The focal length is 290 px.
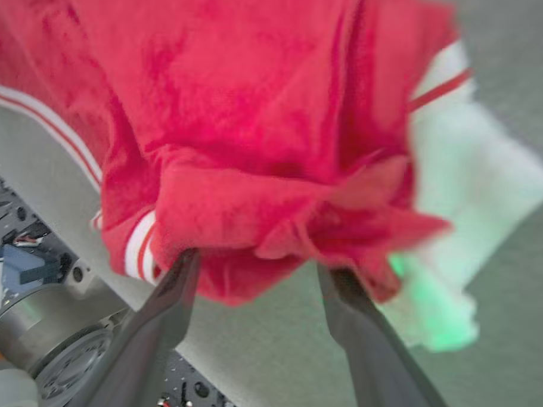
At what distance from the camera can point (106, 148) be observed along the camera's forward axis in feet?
0.555

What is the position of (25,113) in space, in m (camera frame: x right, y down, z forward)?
(-0.179, -0.066, 0.198)

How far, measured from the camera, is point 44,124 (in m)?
0.192

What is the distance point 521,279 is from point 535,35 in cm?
9.8

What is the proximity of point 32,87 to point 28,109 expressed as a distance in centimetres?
1.8

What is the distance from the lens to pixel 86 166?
0.187 meters

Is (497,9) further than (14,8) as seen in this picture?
No

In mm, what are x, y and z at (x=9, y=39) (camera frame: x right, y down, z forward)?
(-178, -112, 181)

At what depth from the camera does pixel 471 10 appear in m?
0.121

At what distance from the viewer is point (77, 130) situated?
0.177m

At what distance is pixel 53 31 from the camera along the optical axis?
165 millimetres

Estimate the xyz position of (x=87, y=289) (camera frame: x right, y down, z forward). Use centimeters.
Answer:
(-24.6, 11.6, 37.4)

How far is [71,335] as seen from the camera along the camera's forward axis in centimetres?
32.2

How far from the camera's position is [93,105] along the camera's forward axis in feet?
0.538

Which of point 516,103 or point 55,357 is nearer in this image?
point 516,103

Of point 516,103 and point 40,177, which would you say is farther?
point 40,177

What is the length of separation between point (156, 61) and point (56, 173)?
0.402 feet

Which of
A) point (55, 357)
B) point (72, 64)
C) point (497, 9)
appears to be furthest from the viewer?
point (55, 357)

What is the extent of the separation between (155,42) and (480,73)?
0.489ft

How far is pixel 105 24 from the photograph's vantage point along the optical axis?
0.151 m

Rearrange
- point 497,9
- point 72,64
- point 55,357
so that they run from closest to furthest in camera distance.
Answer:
point 497,9 < point 72,64 < point 55,357

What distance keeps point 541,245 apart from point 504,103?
0.196 feet

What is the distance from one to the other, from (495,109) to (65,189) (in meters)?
0.253
